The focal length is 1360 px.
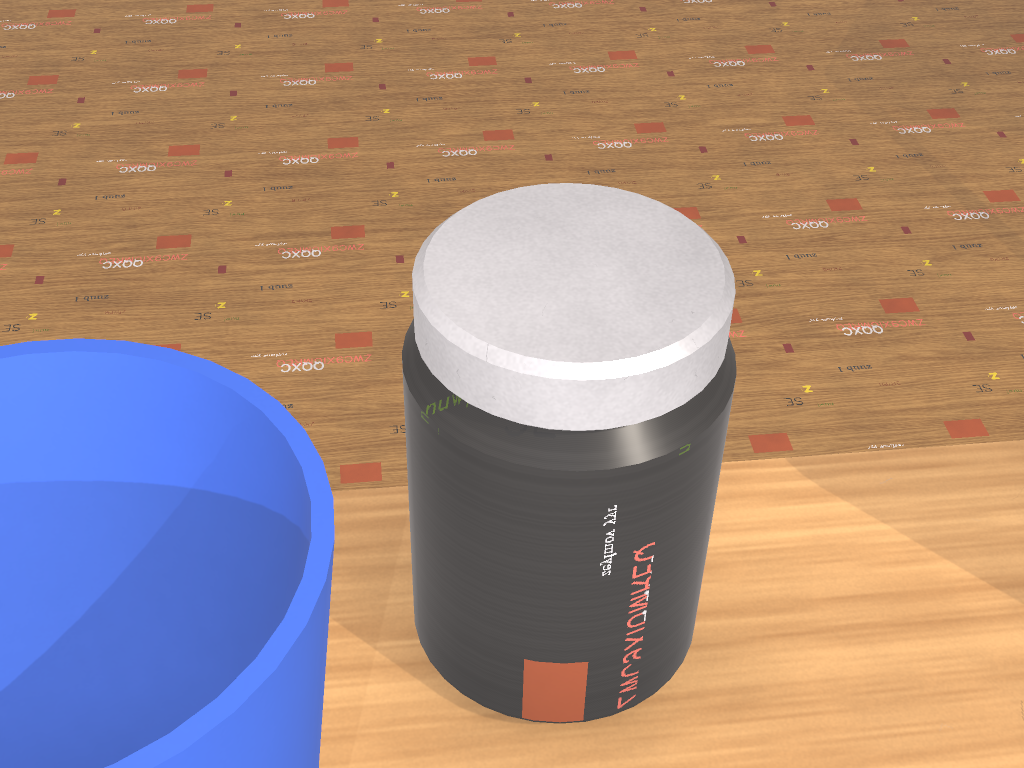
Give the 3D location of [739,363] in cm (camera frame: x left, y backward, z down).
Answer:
(-26.3, -156.9, -2.4)

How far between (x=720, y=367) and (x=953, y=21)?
2.190 metres

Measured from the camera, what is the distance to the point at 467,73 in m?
2.076

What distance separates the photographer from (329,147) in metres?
1.908

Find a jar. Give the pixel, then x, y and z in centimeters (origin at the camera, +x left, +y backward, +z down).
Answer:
(564, 445), at (-0.9, -22.8, 1.0)

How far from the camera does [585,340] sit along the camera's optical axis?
0.222 metres

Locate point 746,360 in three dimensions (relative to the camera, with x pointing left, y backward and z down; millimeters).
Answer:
(-272, -1574, -27)

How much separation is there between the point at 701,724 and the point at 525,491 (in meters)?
0.081

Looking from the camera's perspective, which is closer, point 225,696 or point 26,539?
point 225,696

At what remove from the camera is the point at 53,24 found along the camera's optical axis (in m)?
2.173

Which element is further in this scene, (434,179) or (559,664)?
(434,179)

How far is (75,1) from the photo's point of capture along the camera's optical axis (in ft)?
7.336

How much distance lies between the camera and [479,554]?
248mm

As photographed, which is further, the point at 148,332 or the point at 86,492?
the point at 148,332

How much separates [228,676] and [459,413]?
6.1cm

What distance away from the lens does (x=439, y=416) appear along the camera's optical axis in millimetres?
235

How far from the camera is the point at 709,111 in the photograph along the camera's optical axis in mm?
2002

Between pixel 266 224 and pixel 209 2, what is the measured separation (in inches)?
26.09
